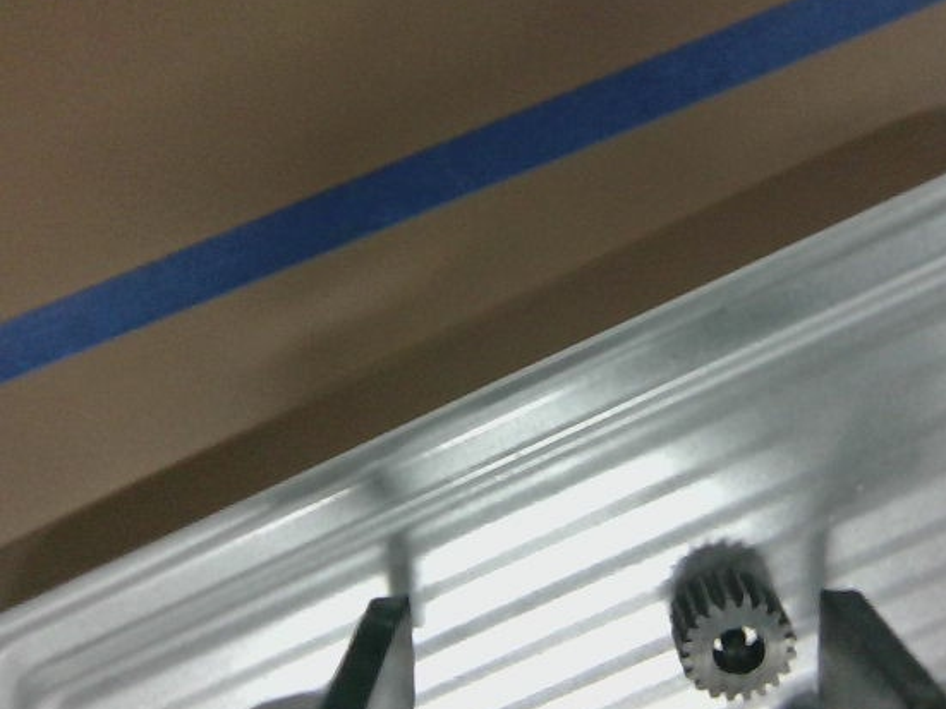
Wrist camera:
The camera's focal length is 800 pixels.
lateral delta fingertips to the small toothed gear located at (730, 624)
No need to be exact.
Right: 2 cm
